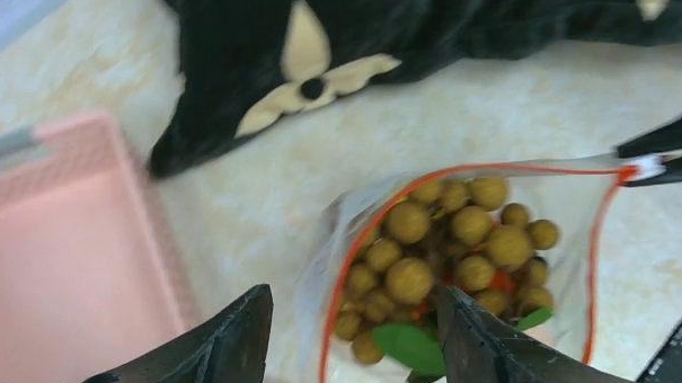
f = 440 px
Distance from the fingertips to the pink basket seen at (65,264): 0.384 m.
